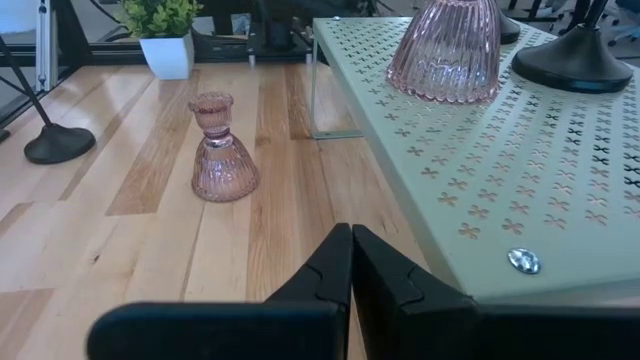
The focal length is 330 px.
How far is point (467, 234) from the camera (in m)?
0.106
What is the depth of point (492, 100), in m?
0.187
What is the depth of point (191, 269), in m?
0.253
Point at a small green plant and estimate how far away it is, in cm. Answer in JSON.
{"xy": [154, 18], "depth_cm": 47.0}
